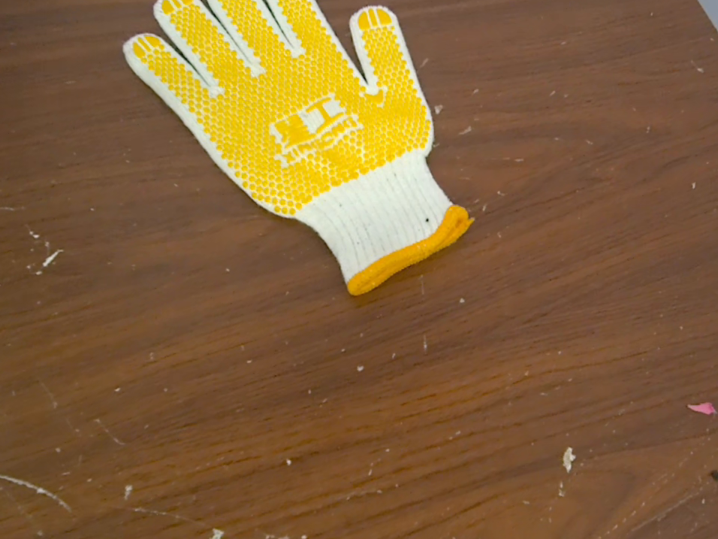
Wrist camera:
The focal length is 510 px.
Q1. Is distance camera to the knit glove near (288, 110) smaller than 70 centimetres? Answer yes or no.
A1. Yes

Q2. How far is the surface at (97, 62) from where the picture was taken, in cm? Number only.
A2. 32.4

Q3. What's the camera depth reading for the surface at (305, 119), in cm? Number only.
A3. 30.2

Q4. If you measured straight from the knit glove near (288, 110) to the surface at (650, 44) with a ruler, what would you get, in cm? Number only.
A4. 25.4

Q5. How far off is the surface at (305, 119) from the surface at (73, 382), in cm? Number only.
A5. 17.5

